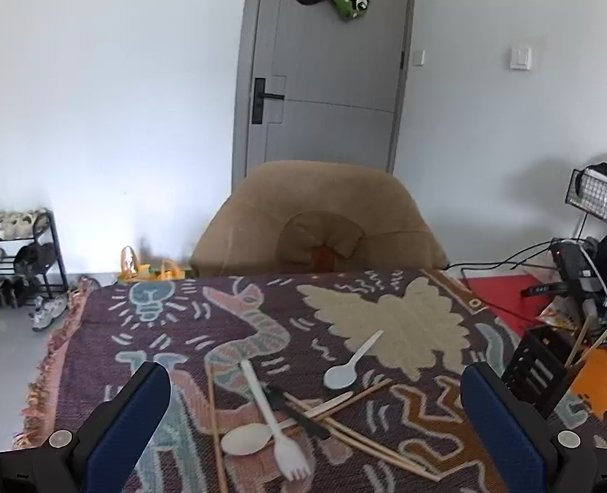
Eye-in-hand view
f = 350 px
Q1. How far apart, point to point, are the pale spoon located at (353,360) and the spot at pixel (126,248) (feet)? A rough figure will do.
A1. 4ft

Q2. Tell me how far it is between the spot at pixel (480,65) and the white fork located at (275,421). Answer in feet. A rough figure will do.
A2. 5ft

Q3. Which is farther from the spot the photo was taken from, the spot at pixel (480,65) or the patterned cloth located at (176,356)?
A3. the spot at pixel (480,65)

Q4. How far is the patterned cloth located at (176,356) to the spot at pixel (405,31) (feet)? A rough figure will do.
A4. 6ft

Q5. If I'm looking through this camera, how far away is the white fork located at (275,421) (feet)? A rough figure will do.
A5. 1ft

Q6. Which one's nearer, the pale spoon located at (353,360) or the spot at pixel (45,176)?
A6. the pale spoon located at (353,360)

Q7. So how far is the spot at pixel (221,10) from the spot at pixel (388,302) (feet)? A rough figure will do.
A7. 5ft

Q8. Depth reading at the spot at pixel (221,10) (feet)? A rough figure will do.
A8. 4ft

